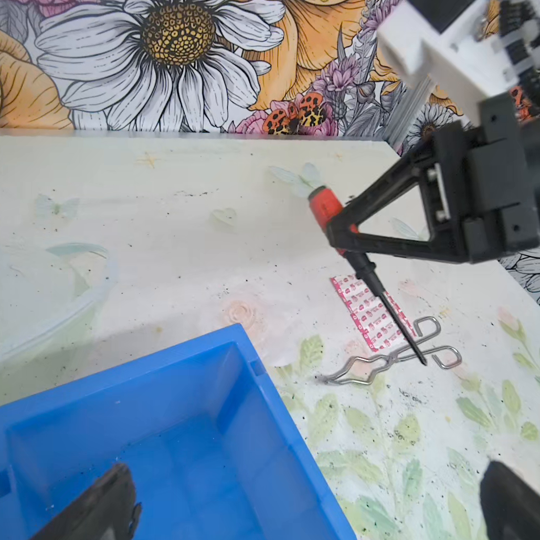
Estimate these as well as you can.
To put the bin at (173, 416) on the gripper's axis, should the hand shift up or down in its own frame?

Down.

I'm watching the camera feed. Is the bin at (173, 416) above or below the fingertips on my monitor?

Above.

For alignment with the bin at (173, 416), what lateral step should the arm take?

11.0 cm to the left.

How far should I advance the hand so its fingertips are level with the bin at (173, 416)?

15.4 cm.

